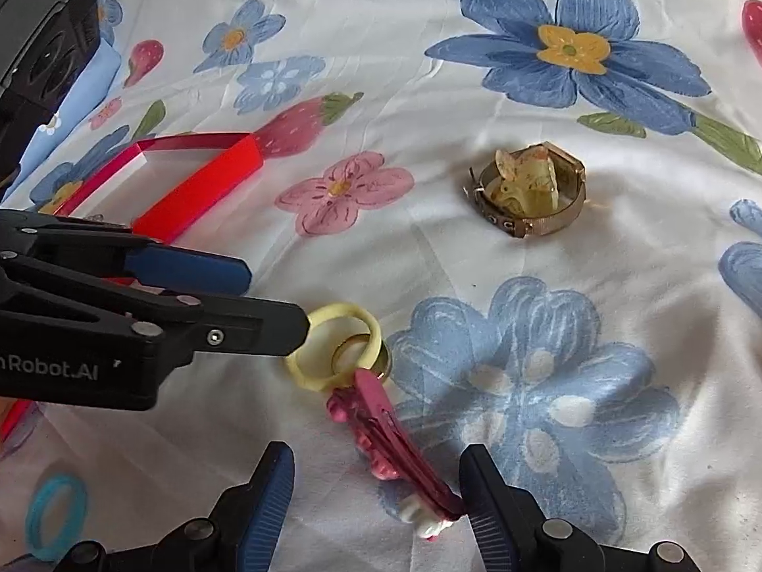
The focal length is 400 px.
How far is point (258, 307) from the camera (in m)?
0.112
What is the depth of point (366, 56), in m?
0.329
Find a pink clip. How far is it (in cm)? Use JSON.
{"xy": [362, 407], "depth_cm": 12.1}
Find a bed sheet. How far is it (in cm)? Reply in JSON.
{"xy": [622, 357], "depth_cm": 12.4}
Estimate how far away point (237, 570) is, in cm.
6.7
